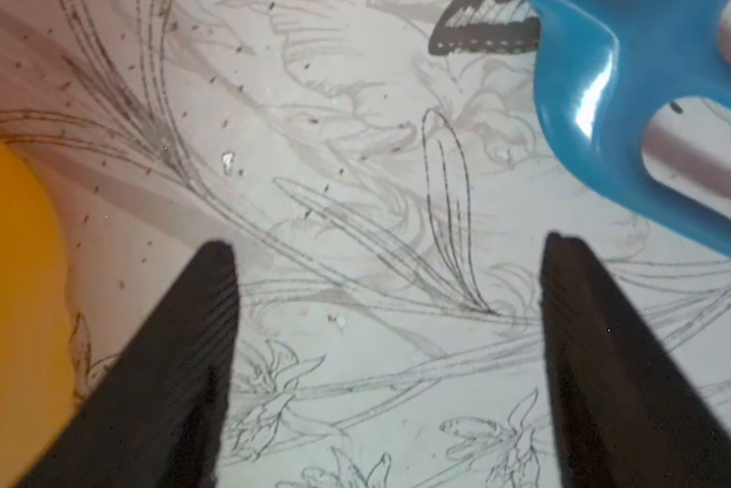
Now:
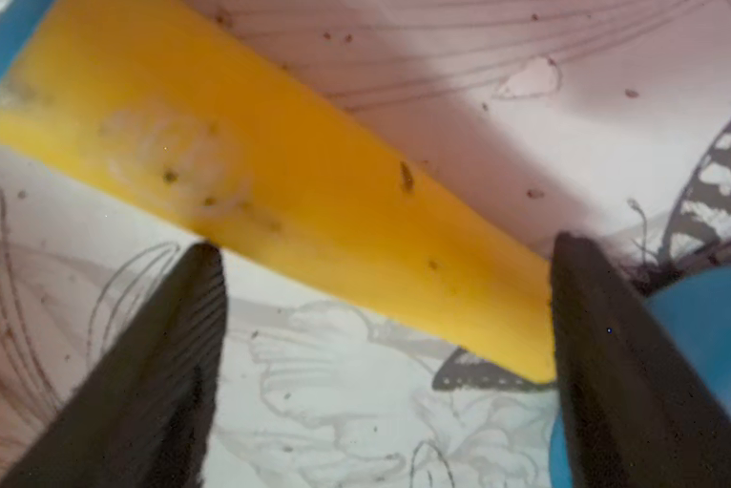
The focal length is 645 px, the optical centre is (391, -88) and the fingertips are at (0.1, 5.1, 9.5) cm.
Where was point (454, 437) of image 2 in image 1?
[455, 103]
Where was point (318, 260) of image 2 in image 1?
out of view
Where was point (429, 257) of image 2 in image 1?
out of view
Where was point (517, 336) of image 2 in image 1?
out of view
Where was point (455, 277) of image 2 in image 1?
out of view
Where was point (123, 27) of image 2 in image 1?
out of view
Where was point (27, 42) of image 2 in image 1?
out of view
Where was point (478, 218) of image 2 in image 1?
out of view
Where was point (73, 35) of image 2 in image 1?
out of view
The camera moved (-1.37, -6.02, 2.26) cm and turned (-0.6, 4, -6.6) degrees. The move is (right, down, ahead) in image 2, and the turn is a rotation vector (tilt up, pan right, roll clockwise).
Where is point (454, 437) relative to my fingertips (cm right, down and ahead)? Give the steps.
In image 1: (455, 103)
Lens distortion: small
Without the rotation = (455, 103) rotated by (0.6, -4, 6.6) degrees = (388, 99)
Disparity in y = 99 − 437 = -338 px
Pixels from centre = 99 − (-88) = 187 px
Depth = (focal length × move down − pixels from centre × move ahead) ÷ disparity = (645 × (-6.02) − 187 × 2.26) ÷ (-338) = (-3882.9 − 422.62) ÷ (-338) = -4305.52 ÷ (-338) = 12.7 cm
Right of the camera ≈ 1.2 cm
Down from the camera ≈ 9.6 cm
Offset = (right, down, depth) − fingertips = (1.2, 9.6, 12.7) − (0.1, 5.1, 9.5) = (1.1, 4.5, 3.2) cm
Between the fingers? no
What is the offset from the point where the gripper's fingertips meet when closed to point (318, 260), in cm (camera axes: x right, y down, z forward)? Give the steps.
In image 1: out of view, so can't triangulate
Estimated depth ≈ 9.2 cm
Right of the camera ≈ -1.0 cm
Down from the camera ≈ 4.6 cm
Offset = (right, down, depth) − fingertips = (-1.0, 4.6, 9.2) − (0.1, 5.1, 9.5) = (-1.1, -0.5, -0.3) cm
Between the fingers? yes
